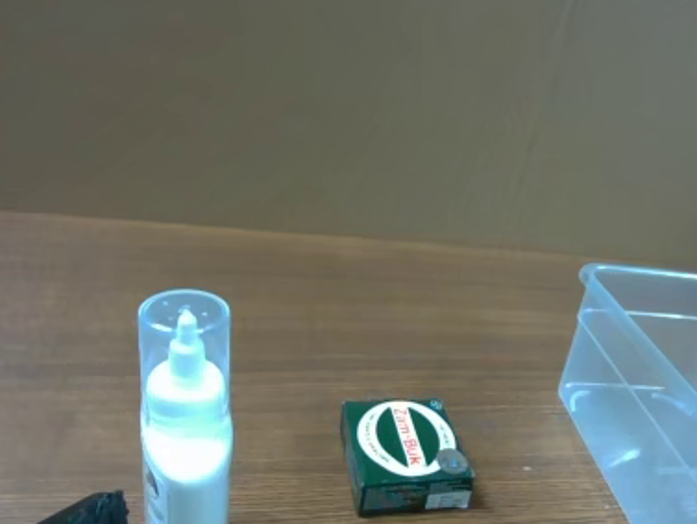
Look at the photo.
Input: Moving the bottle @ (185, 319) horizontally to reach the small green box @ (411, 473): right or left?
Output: right
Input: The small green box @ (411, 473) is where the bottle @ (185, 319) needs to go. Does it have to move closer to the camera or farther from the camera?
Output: farther
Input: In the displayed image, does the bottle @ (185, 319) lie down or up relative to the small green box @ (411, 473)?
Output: up
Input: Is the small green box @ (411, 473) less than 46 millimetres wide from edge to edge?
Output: No.
